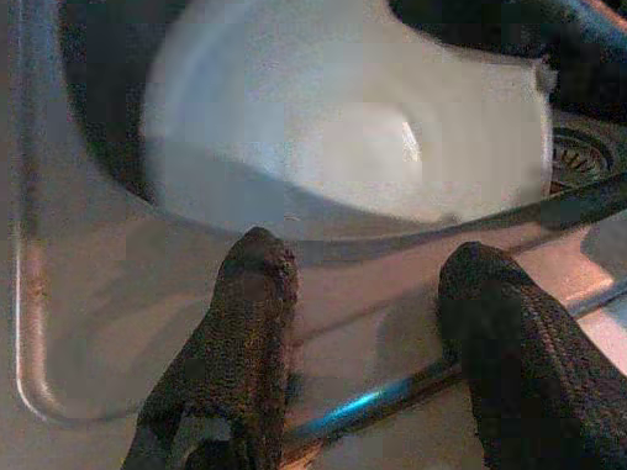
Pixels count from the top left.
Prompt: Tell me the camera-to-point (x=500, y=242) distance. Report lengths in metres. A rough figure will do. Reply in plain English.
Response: Roughly 0.12 meters from the viewpoint.

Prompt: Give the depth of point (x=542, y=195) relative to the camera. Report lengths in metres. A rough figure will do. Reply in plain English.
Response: It's 0.16 meters away.

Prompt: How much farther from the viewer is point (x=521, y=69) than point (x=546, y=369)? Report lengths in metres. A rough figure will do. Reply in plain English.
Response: About 0.11 meters further away.

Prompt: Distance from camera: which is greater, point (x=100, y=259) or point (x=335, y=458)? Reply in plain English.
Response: Point (x=100, y=259).

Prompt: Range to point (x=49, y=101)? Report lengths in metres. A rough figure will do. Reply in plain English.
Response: The depth is 0.21 meters.

